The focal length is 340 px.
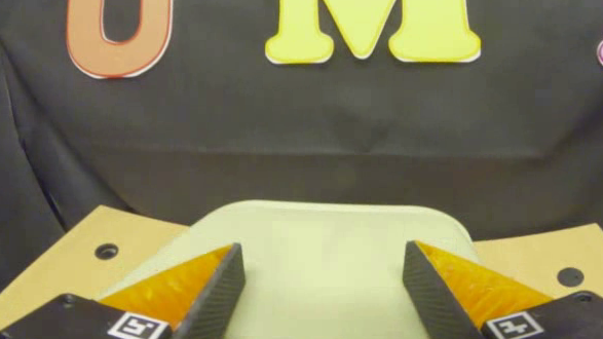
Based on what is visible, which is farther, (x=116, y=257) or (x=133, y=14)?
(x=116, y=257)

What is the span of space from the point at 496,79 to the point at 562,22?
0.165 m

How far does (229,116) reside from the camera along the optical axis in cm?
57.2

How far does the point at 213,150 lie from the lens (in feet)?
1.987

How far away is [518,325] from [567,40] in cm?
53.1

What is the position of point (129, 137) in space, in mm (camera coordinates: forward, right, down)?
(610, -355, -59)

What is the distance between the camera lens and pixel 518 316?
0.072 metres

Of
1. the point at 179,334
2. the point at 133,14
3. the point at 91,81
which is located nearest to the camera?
the point at 179,334

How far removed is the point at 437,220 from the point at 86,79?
0.689 metres

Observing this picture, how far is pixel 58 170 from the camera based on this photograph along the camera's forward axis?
73.8 cm

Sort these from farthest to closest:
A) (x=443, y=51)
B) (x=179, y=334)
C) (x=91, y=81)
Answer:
(x=91, y=81) > (x=443, y=51) > (x=179, y=334)

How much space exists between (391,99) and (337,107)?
0.092 meters

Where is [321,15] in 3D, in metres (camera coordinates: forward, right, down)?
(0.461, 0.028, -0.271)

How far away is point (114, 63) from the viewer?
53.6 centimetres

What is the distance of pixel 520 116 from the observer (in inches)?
17.73

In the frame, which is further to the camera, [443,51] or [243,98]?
[243,98]

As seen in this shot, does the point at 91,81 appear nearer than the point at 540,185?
No

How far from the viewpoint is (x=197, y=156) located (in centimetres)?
61.5

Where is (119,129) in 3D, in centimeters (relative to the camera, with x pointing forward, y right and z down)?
(60.6, -38.0, -7.5)

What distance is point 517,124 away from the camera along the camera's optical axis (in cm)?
45.9

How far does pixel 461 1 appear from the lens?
1.286ft

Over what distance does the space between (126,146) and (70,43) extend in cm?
28.8

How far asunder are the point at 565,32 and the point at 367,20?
13.22 inches
